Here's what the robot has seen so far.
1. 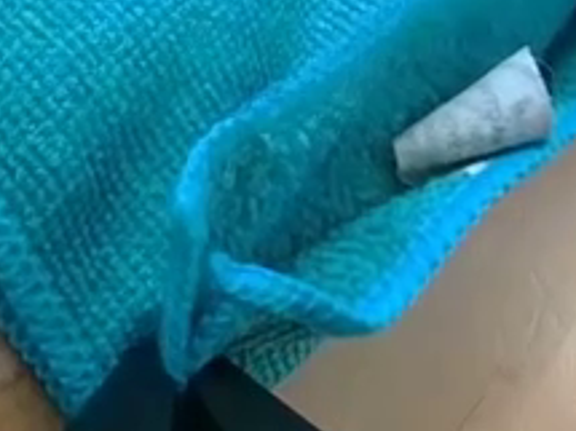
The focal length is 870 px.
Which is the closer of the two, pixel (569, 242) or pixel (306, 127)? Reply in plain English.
Of the two, pixel (569, 242) and pixel (306, 127), the one nearest the camera is pixel (306, 127).
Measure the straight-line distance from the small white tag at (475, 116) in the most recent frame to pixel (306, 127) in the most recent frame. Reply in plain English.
A straight line from the small white tag at (475, 116) in the most recent frame to pixel (306, 127) in the most recent frame would be 2.9 centimeters long.
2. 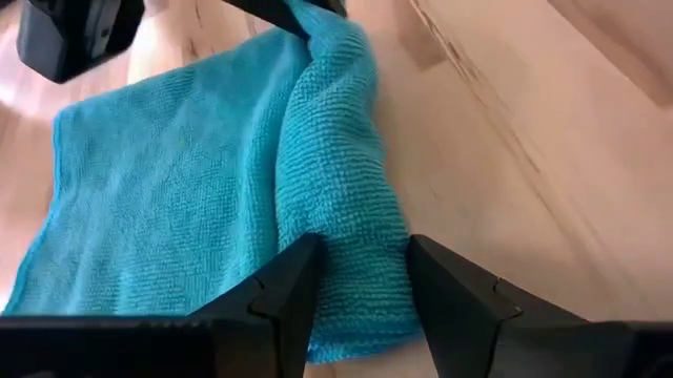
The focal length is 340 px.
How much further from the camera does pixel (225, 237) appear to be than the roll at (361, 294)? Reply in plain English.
How much farther pixel (225, 237) is than the roll at (361, 294) from the camera: 4.0 centimeters.
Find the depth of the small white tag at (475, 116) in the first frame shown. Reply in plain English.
Measured from the camera, the small white tag at (475, 116) in the first frame shown is 13.7 centimeters away.
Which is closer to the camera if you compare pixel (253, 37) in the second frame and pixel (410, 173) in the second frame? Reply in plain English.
In the comparison between pixel (253, 37) in the second frame and pixel (410, 173) in the second frame, the closer to the camera is pixel (410, 173) in the second frame.
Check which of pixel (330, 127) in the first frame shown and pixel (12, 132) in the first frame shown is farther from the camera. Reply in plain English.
Checking pixel (330, 127) in the first frame shown against pixel (12, 132) in the first frame shown, the farther from the camera turns out to be pixel (330, 127) in the first frame shown.
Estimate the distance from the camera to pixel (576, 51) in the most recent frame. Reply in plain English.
Relative to the camera, pixel (576, 51) in the most recent frame sits at a depth of 12.0 centimeters.
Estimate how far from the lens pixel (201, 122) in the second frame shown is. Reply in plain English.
The distance from the camera to pixel (201, 122) in the second frame shown comes out to 17.0 centimeters.
